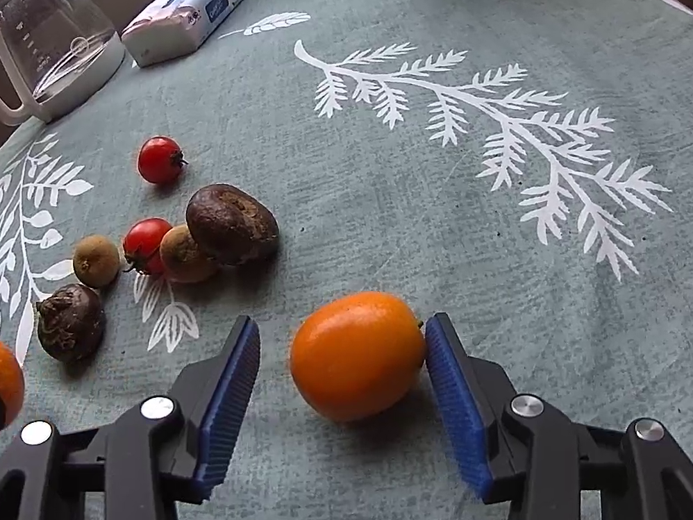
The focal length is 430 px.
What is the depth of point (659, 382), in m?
0.098
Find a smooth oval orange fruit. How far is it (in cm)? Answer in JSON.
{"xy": [357, 362], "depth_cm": 11.0}
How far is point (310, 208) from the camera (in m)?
0.194
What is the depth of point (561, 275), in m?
0.134
